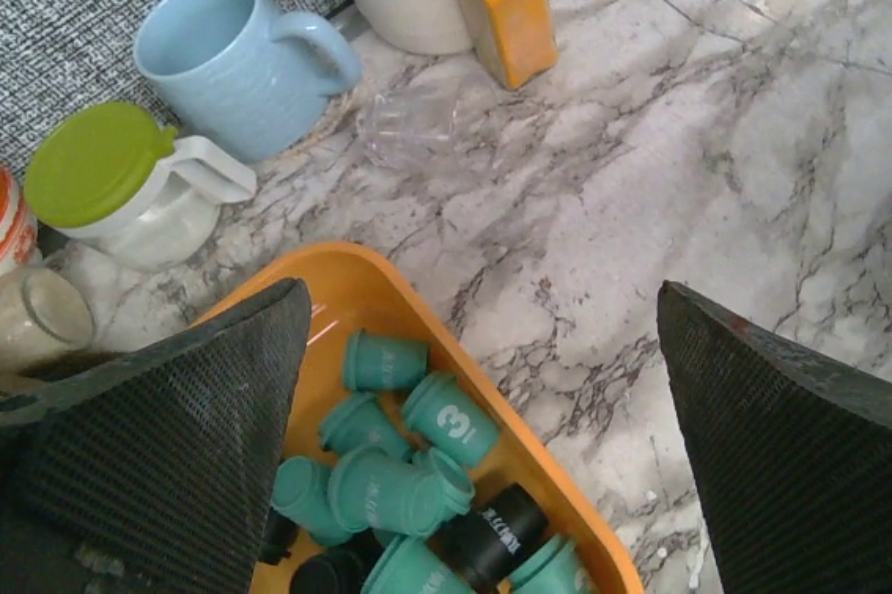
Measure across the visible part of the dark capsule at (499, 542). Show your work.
True size ≈ 3.1 cm
Opposite edges: (469, 511), (520, 564)
Size in pixels = √((520 - 469)² + (564 - 511)²) = 74 px
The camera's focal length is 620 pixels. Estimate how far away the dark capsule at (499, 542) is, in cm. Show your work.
Depth = focal length · true size / size in pixels = 620 · 3.1 / 74 = 26.0 cm
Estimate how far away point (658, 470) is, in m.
0.284
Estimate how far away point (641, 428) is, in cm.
29.5
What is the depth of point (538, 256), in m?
0.354
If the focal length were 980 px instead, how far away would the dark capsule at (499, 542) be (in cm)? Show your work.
Depth = focal length · true size / size in pixels = 980 · 3.1 / 74 = 41.1 cm
